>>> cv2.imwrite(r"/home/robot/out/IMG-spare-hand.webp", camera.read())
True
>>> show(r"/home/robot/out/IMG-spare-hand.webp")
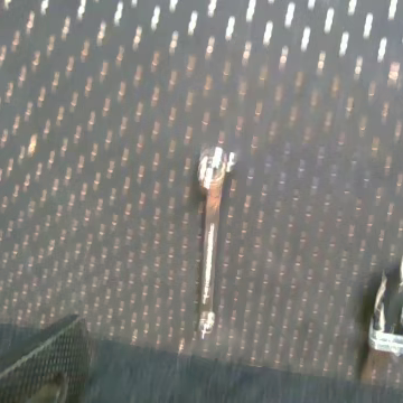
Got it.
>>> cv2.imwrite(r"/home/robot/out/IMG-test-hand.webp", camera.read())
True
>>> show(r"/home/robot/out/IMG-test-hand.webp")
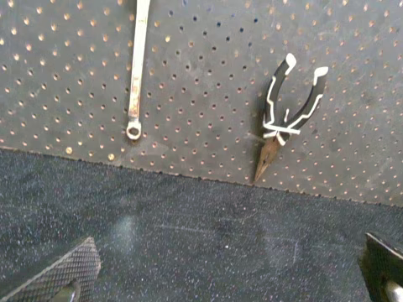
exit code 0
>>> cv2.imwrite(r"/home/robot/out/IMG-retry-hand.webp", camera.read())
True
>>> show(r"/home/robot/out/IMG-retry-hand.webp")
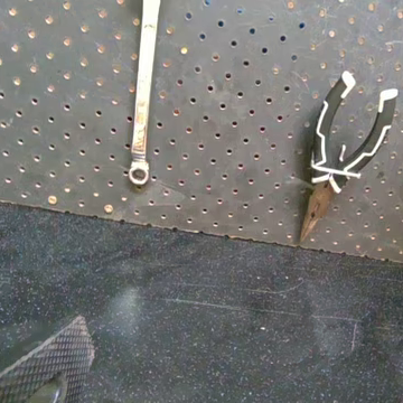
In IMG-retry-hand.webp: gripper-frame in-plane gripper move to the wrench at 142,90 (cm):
left 11 and up 2
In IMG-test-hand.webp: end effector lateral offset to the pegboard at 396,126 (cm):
right 21
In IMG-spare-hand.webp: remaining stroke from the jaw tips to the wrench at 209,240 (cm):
19
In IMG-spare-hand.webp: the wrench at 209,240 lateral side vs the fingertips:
left
